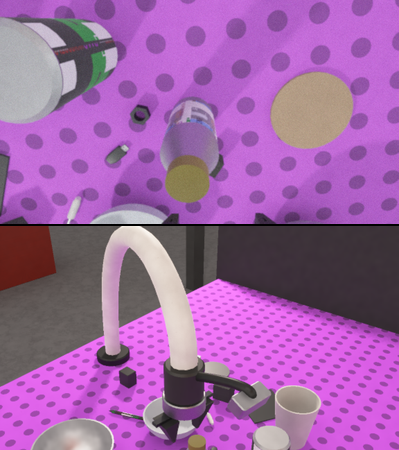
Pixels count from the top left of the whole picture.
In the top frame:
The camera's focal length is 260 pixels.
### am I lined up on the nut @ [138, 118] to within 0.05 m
no

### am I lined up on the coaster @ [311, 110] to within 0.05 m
no

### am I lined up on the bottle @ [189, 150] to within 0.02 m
no

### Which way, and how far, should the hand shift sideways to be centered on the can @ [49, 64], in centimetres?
left 9.9 cm

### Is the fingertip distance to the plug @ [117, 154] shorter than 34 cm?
yes

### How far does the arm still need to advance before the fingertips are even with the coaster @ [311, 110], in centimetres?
about 14.6 cm

